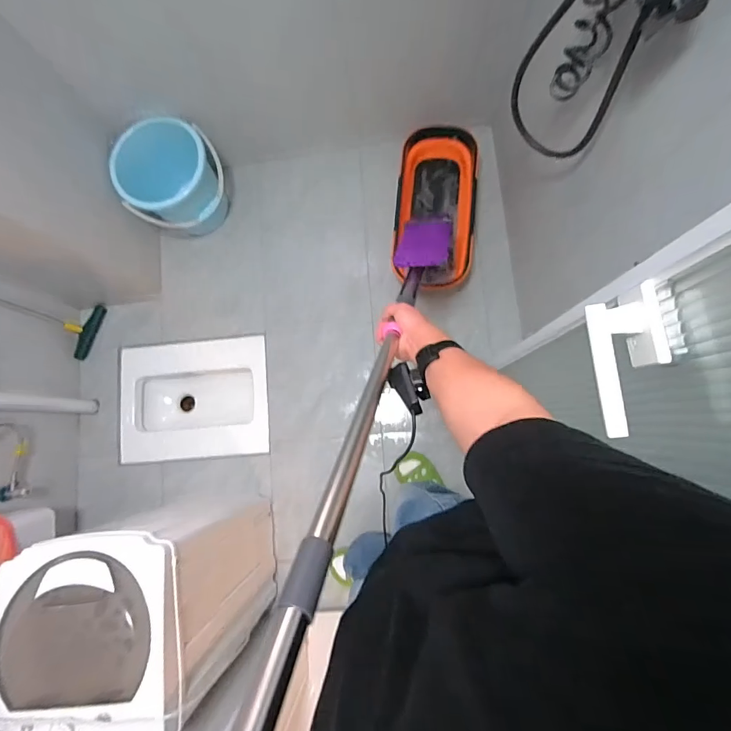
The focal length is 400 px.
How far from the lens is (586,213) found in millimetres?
870

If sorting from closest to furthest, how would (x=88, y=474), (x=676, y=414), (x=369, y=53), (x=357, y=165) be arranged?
1. (x=676, y=414)
2. (x=369, y=53)
3. (x=357, y=165)
4. (x=88, y=474)

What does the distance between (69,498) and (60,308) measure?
64.7 centimetres

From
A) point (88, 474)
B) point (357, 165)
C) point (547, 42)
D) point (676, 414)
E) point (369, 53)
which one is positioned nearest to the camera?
point (676, 414)

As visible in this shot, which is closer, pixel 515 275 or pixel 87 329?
pixel 515 275

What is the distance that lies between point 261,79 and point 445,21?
53.7 centimetres

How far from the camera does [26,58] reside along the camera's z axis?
1.061 metres

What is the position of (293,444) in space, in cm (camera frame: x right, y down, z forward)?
(-25.1, 27.3, 140.9)

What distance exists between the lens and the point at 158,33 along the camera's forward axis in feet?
3.631

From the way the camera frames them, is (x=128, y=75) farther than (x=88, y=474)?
No

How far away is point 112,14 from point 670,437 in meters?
1.524

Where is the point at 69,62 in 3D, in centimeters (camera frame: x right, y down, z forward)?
(-81.0, -82.9, 111.0)

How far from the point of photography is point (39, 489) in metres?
1.271

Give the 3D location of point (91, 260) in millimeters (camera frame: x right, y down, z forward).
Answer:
(-951, -365, 1405)

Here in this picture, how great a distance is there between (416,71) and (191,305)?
1.067 metres

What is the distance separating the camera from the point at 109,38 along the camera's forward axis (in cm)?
109.8

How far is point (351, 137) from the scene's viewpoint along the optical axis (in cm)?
125.3

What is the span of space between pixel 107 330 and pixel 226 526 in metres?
0.882

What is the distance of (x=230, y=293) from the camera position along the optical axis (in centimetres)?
149.8

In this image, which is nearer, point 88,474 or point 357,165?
point 357,165

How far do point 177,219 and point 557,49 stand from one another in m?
1.128

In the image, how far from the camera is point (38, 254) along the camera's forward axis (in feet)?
4.305

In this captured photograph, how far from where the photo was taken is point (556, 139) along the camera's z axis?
2.892ft
